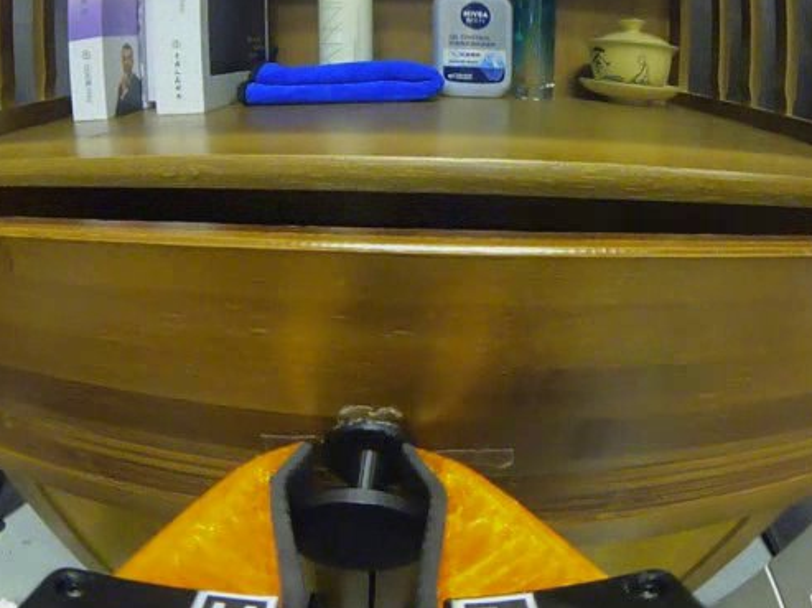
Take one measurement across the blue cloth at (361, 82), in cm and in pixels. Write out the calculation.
Actual span ≈ 13.3 cm
Opposite edges: (246, 84), (442, 81)
Span in pixels = sqrt((442 - 246)^2 + (84 - 81)^2) = 196 px
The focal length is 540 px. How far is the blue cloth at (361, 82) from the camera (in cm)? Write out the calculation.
Distance = focal length * actual span / span in pixels = 540 * 13.3 / 196 = 36.6 cm
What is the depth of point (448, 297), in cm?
13.5
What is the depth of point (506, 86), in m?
0.398
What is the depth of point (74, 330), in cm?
15.6
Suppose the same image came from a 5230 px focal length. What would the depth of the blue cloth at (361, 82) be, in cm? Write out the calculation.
Distance = focal length * actual span / span in pixels = 5230 * 13.3 / 196 = 354.9 cm
